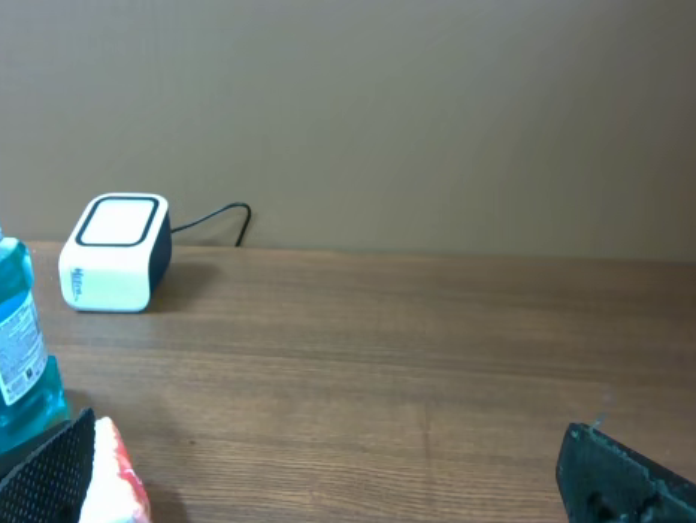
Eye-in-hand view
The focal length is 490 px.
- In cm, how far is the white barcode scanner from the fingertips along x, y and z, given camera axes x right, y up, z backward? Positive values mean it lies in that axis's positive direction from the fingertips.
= (-20.4, 4.9, -37.7)
